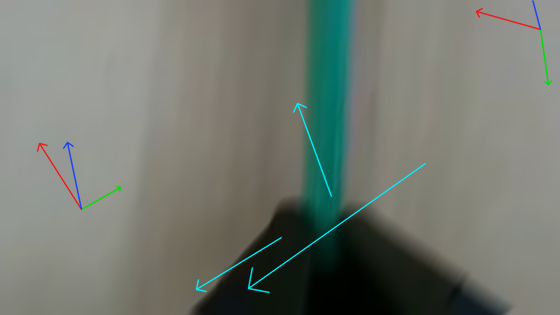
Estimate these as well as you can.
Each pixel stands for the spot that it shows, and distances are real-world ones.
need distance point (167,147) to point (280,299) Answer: 0.052 metres.
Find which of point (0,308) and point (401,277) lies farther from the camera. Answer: Point (0,308).
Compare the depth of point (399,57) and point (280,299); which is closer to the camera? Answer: Point (280,299).
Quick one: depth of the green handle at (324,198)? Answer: 0.106 metres.
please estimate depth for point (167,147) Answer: 0.113 metres.
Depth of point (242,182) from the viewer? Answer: 0.114 metres.
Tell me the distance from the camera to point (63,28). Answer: 0.115 metres.
